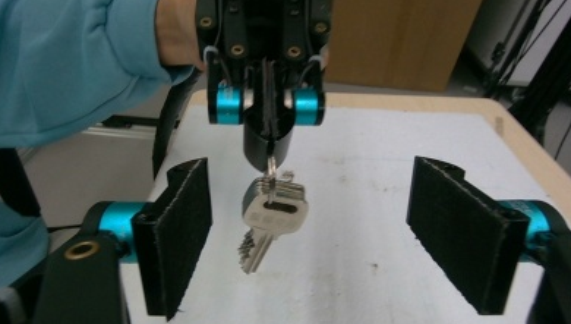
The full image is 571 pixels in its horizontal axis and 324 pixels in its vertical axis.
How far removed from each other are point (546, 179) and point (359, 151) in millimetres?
272

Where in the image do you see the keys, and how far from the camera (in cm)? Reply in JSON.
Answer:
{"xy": [271, 217], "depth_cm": 12.0}

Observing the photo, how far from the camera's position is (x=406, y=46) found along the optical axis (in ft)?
6.286

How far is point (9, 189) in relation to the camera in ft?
1.565

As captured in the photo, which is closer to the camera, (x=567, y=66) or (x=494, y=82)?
(x=567, y=66)

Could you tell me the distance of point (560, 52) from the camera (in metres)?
1.066

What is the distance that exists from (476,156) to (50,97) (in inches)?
20.70

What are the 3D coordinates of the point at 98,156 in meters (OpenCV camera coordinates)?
(-0.845, -0.026, 1.411)

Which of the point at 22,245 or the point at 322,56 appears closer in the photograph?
the point at 322,56

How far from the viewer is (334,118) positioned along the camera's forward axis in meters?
0.533

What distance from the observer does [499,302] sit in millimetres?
78

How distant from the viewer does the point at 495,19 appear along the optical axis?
1972 millimetres

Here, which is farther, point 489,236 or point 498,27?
point 498,27

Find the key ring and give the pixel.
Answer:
(271, 166)

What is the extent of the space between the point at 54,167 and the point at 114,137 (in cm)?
28.9

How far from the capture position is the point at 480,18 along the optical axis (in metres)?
2.108

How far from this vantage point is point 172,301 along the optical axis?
0.262 feet

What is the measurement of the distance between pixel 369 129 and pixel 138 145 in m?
1.270

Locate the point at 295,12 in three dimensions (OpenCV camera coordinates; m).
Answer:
(0.004, -0.071, 0.152)
